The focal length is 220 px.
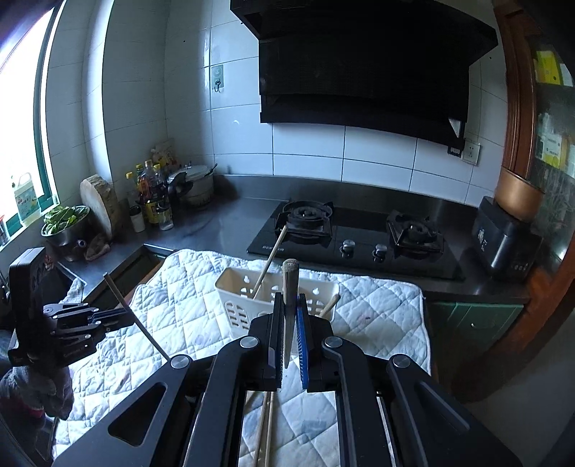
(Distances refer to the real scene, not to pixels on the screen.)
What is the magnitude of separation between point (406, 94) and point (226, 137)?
2.790ft

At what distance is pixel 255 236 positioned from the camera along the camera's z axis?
0.780 m

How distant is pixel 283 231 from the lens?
1.124 ft

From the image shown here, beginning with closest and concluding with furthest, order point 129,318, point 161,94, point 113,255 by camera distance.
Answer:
point 129,318, point 113,255, point 161,94

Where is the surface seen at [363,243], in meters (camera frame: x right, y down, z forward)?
(0.271, -0.006, 0.744)

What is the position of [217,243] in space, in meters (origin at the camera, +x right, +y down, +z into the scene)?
(-0.242, -0.004, 0.754)

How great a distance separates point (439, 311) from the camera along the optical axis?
0.555m

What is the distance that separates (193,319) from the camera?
0.444m

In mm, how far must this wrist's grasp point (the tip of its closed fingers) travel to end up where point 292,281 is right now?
32

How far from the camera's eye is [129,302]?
47.7 centimetres

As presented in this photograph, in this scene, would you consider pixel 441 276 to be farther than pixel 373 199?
No

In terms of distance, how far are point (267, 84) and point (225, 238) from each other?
64.9cm

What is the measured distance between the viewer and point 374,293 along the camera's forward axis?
509mm

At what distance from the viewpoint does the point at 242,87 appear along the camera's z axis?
2.736ft

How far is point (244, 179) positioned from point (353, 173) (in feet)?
1.732

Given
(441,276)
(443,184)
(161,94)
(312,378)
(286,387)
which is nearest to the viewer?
(312,378)

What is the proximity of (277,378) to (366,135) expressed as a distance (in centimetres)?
98.5

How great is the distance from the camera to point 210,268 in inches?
23.47

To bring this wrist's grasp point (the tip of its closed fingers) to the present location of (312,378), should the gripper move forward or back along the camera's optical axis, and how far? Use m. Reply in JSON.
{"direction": "back", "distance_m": 0.063}

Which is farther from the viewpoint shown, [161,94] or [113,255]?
[161,94]

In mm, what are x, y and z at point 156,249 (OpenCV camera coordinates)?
(-497, 19, 744)

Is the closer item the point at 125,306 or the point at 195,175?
the point at 125,306

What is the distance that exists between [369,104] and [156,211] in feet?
3.203

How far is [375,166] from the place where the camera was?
894 millimetres

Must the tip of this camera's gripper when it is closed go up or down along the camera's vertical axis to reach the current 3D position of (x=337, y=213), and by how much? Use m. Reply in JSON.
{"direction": "up", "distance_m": 0.170}

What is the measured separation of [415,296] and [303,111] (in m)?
0.790

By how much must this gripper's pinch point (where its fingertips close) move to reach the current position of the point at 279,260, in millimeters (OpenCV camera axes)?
(-23, 11, 539)
